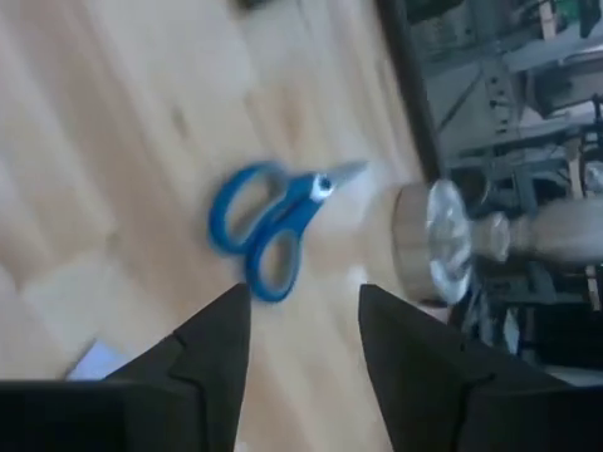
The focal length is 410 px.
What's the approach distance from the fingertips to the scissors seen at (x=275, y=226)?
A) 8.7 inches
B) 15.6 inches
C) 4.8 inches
C) 4.8 inches

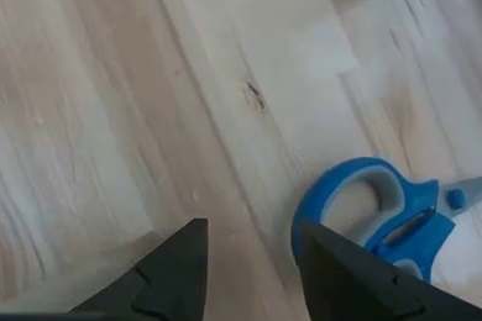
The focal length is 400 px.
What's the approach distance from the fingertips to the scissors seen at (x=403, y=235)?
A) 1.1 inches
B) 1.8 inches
B) 1.8 inches

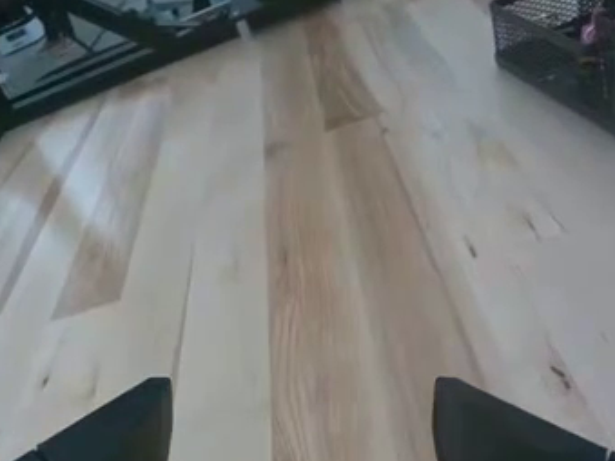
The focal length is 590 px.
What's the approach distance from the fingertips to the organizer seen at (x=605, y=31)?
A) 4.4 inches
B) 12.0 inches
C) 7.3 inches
C) 7.3 inches

